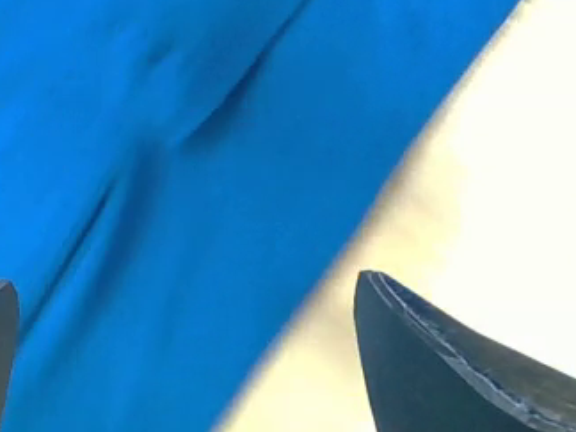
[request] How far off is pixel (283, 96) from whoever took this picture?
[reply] About 276 mm.
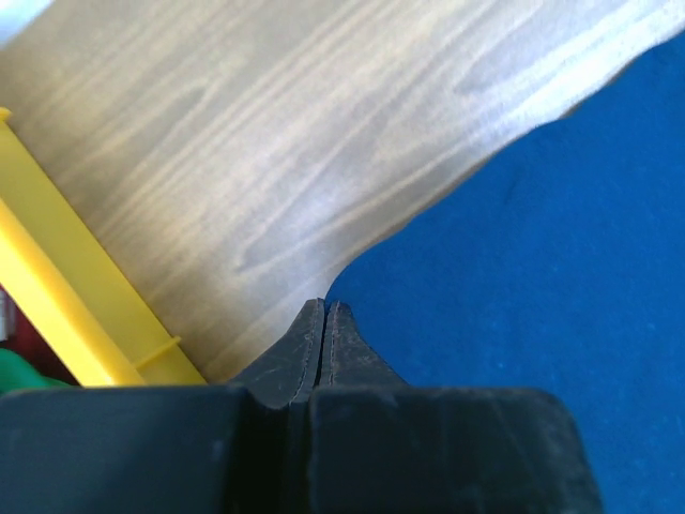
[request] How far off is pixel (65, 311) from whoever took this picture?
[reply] About 138 mm.
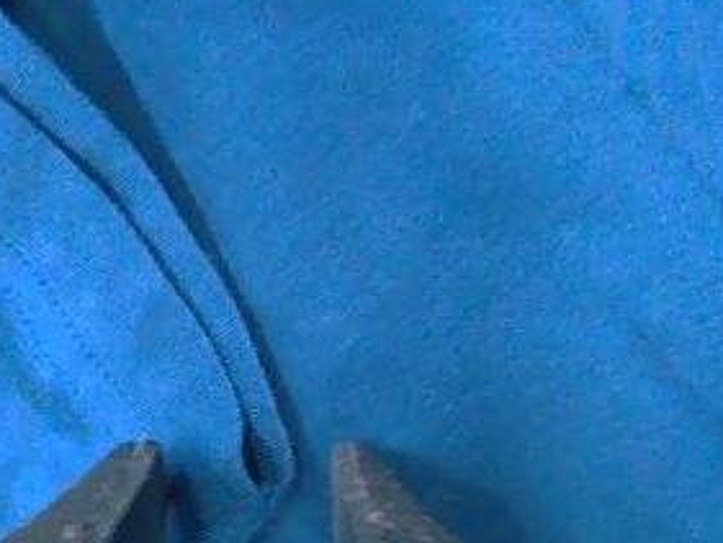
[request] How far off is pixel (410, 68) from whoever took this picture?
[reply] About 142 mm.
